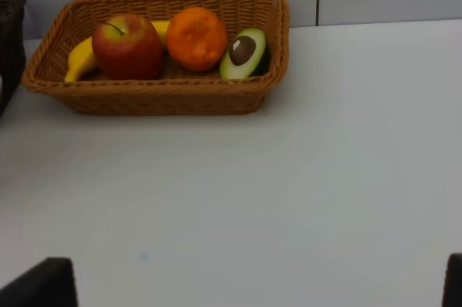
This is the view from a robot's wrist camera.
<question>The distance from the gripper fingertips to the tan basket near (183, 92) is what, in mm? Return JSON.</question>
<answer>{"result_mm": 391}</answer>
